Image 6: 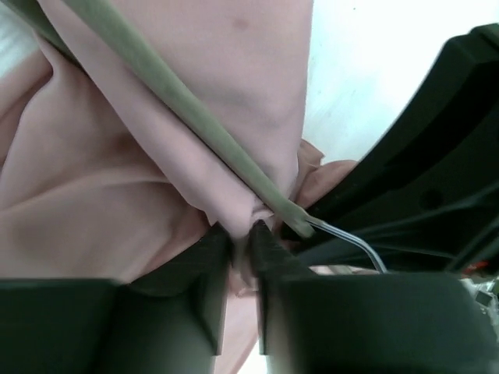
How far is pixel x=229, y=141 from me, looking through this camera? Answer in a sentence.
Pixel x=229, y=141 is at a depth of 11.7 cm.
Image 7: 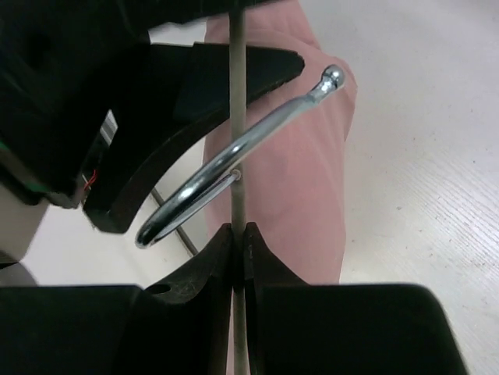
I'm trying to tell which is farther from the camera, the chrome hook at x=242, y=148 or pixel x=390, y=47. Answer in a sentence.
Checking the chrome hook at x=242, y=148 against pixel x=390, y=47, the farther from the camera turns out to be pixel x=390, y=47.
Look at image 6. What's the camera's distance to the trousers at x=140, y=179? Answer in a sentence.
The range from the camera to the trousers at x=140, y=179 is 15.4 cm.
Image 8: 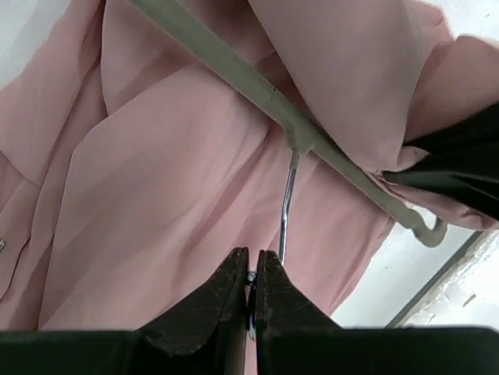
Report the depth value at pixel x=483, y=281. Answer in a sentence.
The range from the camera to pixel x=483, y=281 is 38.0 cm.
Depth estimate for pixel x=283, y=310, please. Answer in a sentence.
The distance between the lens and pixel x=283, y=310 is 8.7 cm.
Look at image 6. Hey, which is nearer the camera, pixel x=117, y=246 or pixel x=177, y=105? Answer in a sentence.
Between pixel x=117, y=246 and pixel x=177, y=105, the one more in the foreground is pixel x=177, y=105.
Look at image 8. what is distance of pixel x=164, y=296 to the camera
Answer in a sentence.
The depth of pixel x=164, y=296 is 20.7 cm.
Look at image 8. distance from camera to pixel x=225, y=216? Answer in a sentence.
The camera depth at pixel x=225, y=216 is 21.0 cm.
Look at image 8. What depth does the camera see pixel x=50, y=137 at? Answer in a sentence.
In camera coordinates, pixel x=50, y=137 has a depth of 19.7 cm.
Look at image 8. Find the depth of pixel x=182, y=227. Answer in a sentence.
Seen from the camera, pixel x=182, y=227 lies at a depth of 18.9 cm.
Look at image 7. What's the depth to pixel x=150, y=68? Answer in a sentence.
Relative to the camera, pixel x=150, y=68 sits at a depth of 14.4 cm.
